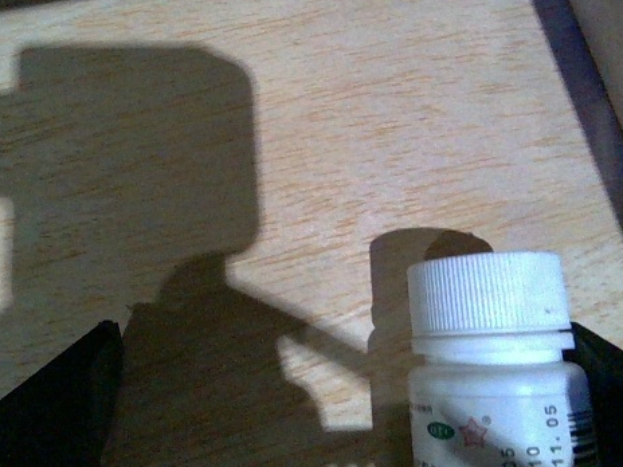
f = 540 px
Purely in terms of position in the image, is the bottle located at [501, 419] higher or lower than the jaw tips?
Lower
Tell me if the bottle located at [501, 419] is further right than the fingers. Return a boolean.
True
